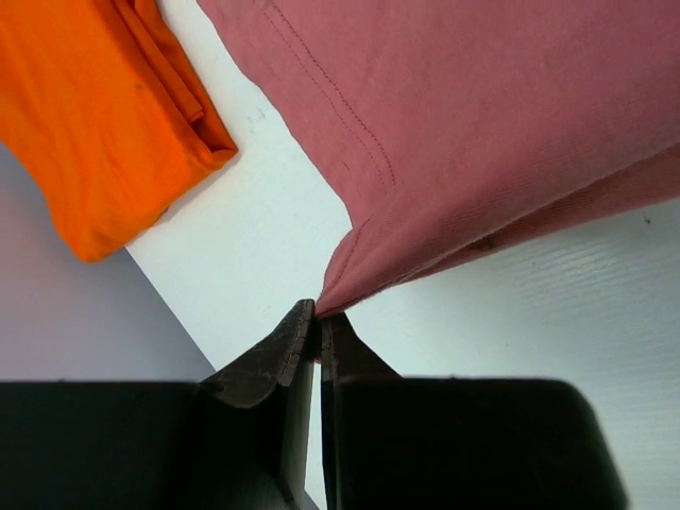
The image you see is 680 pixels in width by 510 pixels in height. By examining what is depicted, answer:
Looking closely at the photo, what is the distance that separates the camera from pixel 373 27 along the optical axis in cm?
15.4

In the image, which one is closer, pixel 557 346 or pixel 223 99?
pixel 557 346

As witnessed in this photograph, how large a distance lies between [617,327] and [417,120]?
0.11 m

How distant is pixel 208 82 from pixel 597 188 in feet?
0.62

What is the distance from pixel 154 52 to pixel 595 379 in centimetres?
25.5

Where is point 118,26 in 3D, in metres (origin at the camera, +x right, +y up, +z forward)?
(-0.108, 0.117, 0.203)

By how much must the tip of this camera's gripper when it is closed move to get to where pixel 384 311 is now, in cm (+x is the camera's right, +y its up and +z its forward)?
(3.1, -1.0, 7.2)

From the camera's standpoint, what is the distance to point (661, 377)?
151 millimetres

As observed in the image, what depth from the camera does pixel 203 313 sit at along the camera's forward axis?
1.146ft

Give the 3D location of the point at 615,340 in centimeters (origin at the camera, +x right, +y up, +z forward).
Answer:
(10.5, -3.0, 15.5)

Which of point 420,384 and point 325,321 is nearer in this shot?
point 420,384

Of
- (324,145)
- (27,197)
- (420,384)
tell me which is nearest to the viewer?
(420,384)

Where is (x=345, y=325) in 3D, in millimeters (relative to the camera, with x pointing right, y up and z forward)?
(3, -18, 116)

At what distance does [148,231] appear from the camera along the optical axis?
34.1cm

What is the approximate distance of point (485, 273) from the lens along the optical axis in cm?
17.4

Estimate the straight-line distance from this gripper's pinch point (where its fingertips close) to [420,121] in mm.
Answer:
81

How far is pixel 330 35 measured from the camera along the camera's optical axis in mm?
164

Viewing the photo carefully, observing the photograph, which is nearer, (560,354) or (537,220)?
(537,220)

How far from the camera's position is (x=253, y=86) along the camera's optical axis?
8.01 inches

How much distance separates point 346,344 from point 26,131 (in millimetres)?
372

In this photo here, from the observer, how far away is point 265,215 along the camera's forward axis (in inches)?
9.56

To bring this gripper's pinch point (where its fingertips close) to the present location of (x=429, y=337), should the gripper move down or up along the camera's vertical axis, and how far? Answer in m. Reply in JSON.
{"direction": "down", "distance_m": 0.021}

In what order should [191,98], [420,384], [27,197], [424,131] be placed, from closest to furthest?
1. [420,384]
2. [424,131]
3. [191,98]
4. [27,197]

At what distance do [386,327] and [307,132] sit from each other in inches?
4.29

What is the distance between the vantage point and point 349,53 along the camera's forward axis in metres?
0.17

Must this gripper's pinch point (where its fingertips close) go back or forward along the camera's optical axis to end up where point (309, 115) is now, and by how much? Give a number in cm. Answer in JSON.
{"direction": "forward", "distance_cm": 3.9}

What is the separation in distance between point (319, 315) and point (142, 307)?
0.35 m
